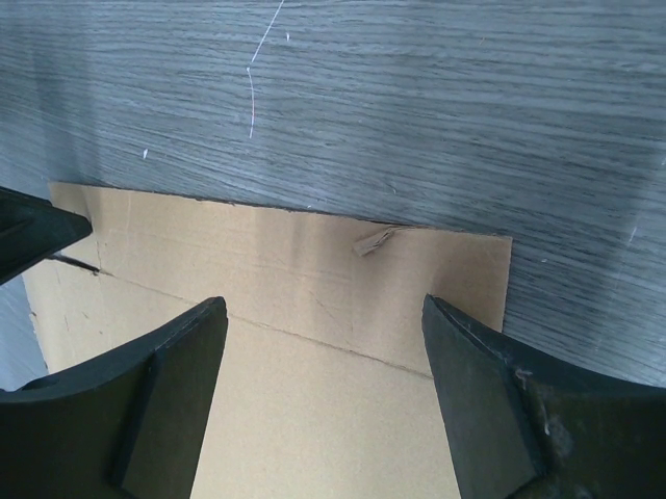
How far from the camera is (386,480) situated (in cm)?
18.7

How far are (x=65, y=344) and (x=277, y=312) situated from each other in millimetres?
247

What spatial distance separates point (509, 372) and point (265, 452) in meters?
0.193

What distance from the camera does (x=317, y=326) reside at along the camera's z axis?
0.609 feet

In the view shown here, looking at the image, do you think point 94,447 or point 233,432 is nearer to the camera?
point 94,447

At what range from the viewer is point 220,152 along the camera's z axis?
7.60 inches

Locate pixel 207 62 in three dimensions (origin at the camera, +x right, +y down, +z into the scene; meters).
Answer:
(-0.054, -0.087, 0.184)

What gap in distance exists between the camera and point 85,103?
244 mm

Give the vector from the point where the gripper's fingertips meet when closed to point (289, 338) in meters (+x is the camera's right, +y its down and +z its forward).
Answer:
(-0.016, 0.023, 0.048)

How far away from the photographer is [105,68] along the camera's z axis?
0.225m

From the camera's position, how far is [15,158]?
313 millimetres

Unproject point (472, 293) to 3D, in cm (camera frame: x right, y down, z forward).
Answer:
(5.1, 1.4, 14.3)

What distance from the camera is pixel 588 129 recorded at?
4.47 inches

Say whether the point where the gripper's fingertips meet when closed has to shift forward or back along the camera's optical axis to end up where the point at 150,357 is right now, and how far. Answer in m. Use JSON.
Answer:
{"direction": "back", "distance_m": 0.059}

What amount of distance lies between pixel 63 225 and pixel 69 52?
0.338 feet

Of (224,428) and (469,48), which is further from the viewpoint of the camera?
(224,428)

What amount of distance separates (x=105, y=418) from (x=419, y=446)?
13.8 centimetres

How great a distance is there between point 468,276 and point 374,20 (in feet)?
0.308

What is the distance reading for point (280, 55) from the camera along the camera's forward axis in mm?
162

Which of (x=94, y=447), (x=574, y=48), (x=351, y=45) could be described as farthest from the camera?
(x=351, y=45)

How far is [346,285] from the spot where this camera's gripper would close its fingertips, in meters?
0.025

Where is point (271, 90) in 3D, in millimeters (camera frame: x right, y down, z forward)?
(-23, -68, 169)

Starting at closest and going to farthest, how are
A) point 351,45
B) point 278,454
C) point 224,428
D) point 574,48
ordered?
point 574,48 → point 351,45 → point 278,454 → point 224,428

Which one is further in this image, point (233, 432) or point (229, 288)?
point (233, 432)

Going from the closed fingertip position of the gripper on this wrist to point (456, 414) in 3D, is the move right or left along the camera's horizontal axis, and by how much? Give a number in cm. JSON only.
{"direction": "right", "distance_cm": 3.7}

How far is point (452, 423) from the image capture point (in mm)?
116

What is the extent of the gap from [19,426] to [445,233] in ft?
0.413
